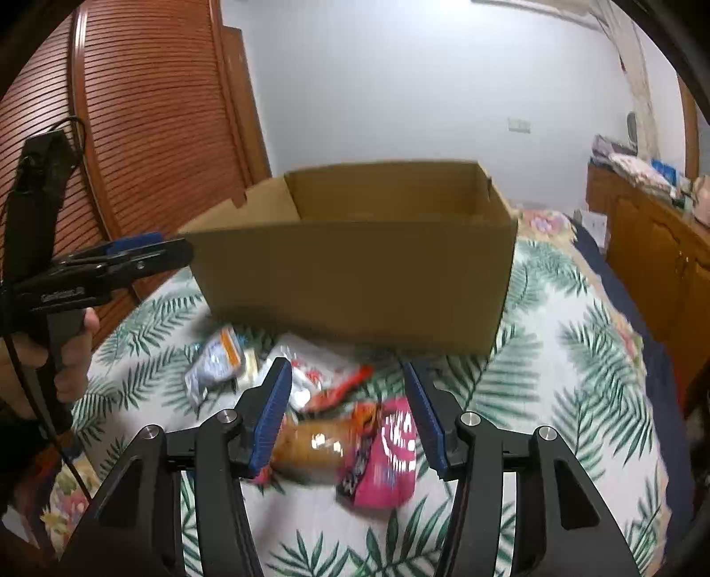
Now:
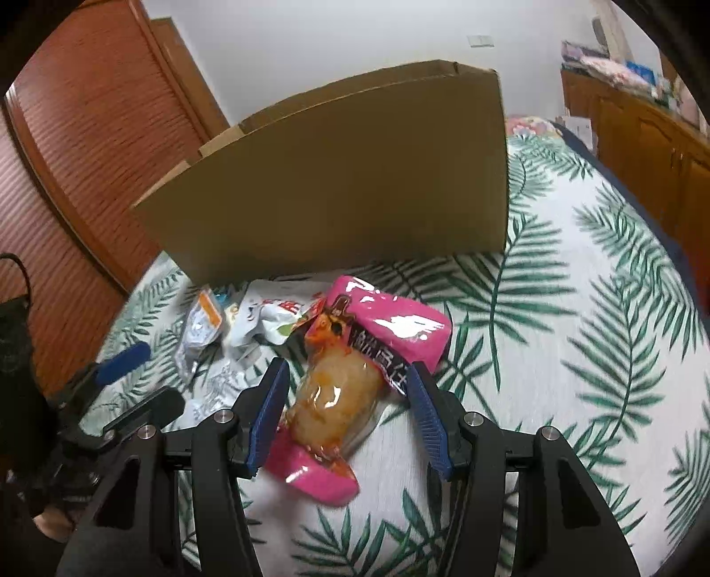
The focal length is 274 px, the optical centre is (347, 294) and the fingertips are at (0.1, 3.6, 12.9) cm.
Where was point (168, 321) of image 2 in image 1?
[181, 341]
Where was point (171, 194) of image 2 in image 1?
[217, 240]
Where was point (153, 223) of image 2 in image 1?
[193, 255]
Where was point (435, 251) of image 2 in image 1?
[431, 347]
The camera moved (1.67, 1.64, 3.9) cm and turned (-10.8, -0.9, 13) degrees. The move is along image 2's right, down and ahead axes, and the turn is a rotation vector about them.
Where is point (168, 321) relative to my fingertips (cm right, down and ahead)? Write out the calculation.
In image 1: (181, 341)
Lens distortion: too large to triangulate
Depth ≈ 26.3 cm
Right of the camera ≈ -20.3 cm
Down from the camera ≈ 3.0 cm
Offset = (right, down, depth) - fingertips = (-20.3, 3.0, 26.3) - (0.1, 3.6, 12.9) = (-20.4, -0.6, 13.4) cm
Would closing now pinch that exact spot? no
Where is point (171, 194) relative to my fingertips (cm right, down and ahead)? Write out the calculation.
In image 1: (217, 240)
Lens distortion: too large to triangulate
Depth ≈ 17.1 cm
Right of the camera ≈ -13.8 cm
Down from the camera ≈ -7.9 cm
Offset = (right, down, depth) - fingertips = (-13.8, -7.9, 17.1) - (0.1, 3.6, 12.9) = (-13.9, -11.5, 4.2) cm
Would closing now pinch that exact spot? no
